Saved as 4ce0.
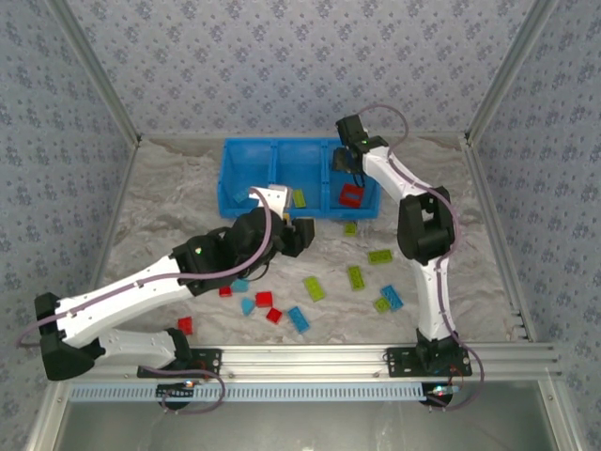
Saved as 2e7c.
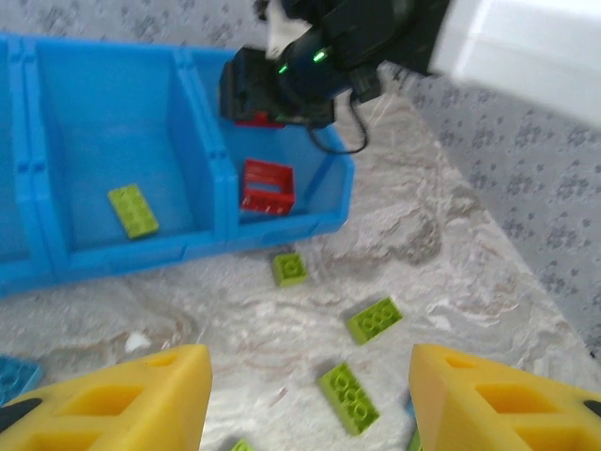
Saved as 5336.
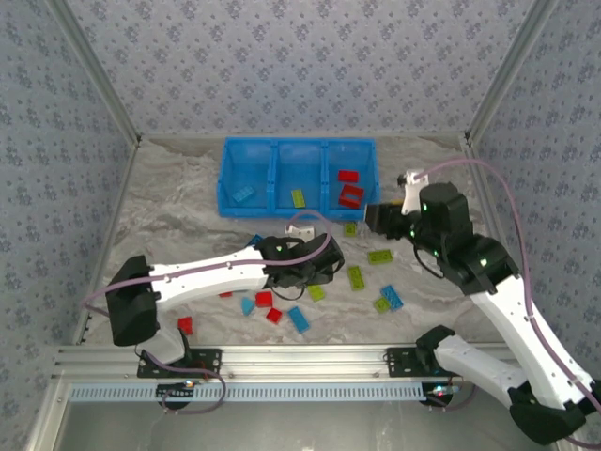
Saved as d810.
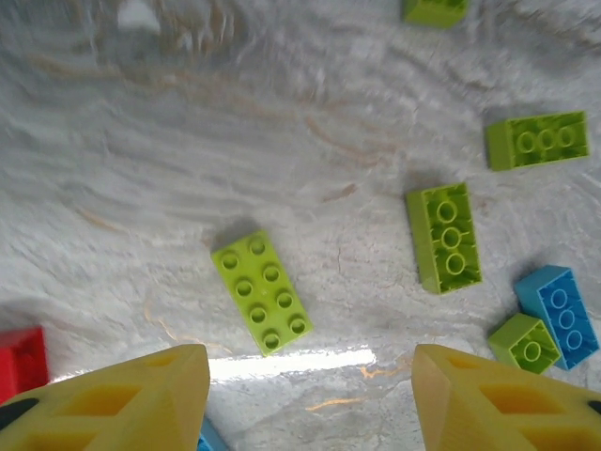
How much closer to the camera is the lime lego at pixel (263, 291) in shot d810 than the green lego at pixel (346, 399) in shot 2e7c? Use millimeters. 176 mm.
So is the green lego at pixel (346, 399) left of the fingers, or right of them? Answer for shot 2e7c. Right.
